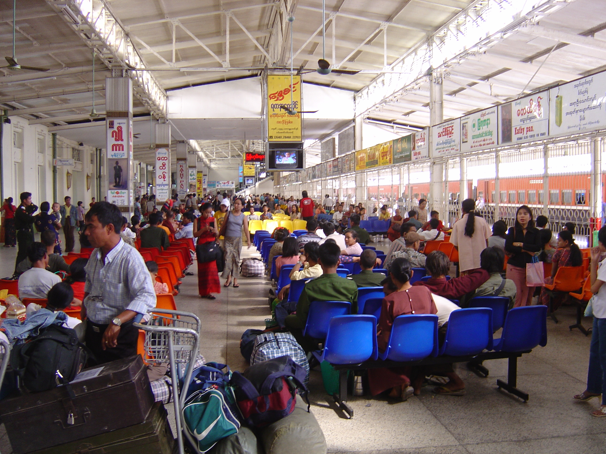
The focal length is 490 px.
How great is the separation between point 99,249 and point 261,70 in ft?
59.3

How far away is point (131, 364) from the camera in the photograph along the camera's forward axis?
2.48 metres

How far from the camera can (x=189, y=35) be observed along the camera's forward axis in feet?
50.1

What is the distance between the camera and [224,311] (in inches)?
275

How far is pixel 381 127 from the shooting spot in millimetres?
25250

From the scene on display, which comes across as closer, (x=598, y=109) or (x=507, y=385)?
(x=507, y=385)

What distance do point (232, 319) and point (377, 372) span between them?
2959 millimetres

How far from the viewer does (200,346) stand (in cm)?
525

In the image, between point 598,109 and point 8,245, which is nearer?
point 598,109

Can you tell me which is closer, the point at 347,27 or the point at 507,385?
the point at 507,385

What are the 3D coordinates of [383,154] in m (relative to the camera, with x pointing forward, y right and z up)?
(16.17, 2.67, 2.41)

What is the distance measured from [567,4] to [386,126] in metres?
17.1

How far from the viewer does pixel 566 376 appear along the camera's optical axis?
14.6ft

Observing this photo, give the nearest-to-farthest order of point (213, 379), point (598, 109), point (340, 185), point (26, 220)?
1. point (213, 379)
2. point (598, 109)
3. point (26, 220)
4. point (340, 185)

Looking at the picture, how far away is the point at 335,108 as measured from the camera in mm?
21453

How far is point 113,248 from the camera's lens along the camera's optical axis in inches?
111

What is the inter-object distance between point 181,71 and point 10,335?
53.7 feet

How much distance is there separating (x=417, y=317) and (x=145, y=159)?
41.0 m

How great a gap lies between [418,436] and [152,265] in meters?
3.31

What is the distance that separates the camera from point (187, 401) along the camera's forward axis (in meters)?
2.85

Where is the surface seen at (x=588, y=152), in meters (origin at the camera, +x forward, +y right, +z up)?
(7.77, 4.56, 1.20)

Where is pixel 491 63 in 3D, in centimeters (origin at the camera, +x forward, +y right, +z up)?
(1473, 571, 496)

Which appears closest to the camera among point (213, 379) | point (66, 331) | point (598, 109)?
point (66, 331)
